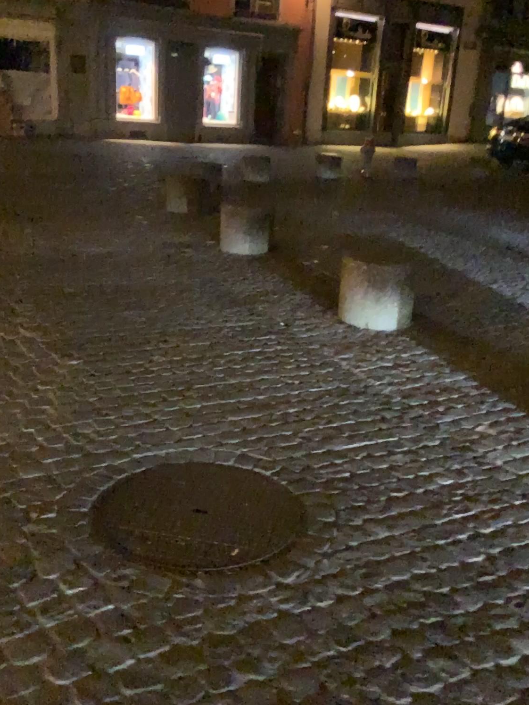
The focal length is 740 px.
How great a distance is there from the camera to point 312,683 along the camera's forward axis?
182 centimetres

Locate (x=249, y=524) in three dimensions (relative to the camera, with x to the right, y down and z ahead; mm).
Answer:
(-51, 580, 2491)

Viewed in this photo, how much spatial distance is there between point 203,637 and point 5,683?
0.50 metres

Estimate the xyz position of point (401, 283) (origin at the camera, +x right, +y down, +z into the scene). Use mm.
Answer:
(898, -450, 4856)

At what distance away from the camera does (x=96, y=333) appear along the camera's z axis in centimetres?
430

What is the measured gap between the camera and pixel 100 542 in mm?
2350

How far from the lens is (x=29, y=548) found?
2298 mm

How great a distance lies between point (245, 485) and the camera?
2730 mm

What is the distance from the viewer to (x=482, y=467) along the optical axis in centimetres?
302

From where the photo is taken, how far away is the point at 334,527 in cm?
251

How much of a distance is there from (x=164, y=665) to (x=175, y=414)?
1556mm

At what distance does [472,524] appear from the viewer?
2593 millimetres

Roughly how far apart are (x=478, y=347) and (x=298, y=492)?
7.10ft

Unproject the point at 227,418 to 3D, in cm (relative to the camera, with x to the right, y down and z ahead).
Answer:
(-16, 29, 331)

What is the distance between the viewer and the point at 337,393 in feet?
12.1

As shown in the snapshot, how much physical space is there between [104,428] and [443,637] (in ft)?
5.51
